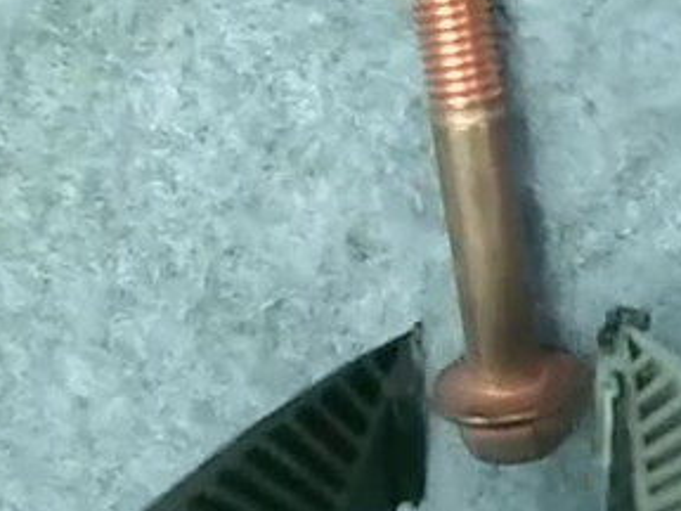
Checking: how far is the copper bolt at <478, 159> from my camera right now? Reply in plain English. Maybe 128 mm.
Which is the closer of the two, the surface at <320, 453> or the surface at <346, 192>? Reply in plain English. The surface at <320, 453>, I think.
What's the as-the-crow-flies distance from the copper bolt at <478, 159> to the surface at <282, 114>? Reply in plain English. ~28 mm
